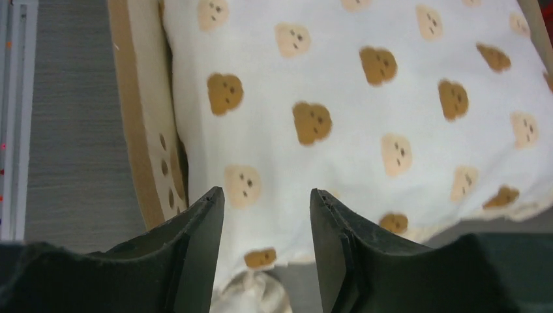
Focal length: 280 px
Prompt: From where this photo was taken, how far away is the spot at pixel (x=450, y=177), in centimetres? Tell me briefly.
Response: Close to 27.0 cm.

Prompt: The spot at pixel (x=81, y=84) is how far from the camera, in centimetres? Tell me briefly.
Response: About 41.7 cm from the camera.

Prompt: Which is closer to where the photo was taken from, the spot at pixel (x=334, y=126) or the spot at pixel (x=13, y=104)? Tell me briefly.
Response: It looks like the spot at pixel (x=334, y=126) is nearer.

